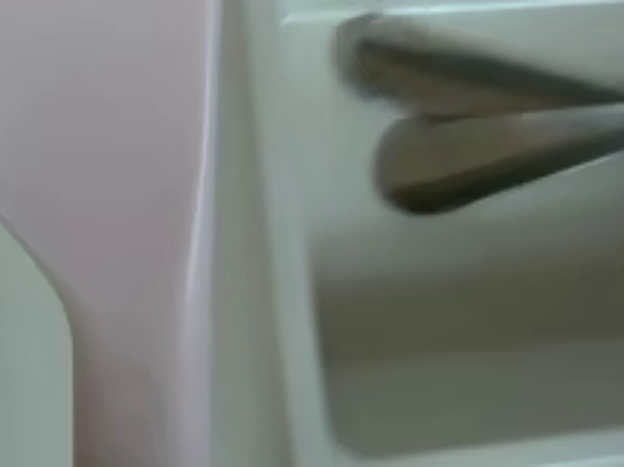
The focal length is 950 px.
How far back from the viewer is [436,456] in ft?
0.518

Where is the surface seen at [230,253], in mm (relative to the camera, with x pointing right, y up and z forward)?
(-14, -4, 161)

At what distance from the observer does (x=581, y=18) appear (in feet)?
0.722

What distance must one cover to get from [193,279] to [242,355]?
0.257 ft

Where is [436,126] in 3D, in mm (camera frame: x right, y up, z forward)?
(25, 23, 208)

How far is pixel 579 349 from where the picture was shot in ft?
0.692

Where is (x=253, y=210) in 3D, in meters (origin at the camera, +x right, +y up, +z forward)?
(-0.010, 0.004, 0.157)

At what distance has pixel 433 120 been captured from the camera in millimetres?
208

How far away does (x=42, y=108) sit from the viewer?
0.256 ft

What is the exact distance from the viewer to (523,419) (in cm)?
20.4

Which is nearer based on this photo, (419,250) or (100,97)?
(100,97)

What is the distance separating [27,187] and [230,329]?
0.283 feet

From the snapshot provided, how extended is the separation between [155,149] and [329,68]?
127 millimetres

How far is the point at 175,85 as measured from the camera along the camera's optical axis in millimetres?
79

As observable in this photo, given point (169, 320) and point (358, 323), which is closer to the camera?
point (169, 320)

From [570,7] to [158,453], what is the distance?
16.6 cm

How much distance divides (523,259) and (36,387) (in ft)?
0.348

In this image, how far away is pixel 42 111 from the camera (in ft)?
0.256

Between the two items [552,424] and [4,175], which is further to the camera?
[552,424]

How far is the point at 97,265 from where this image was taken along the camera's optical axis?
82 millimetres

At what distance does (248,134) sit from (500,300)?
77 mm
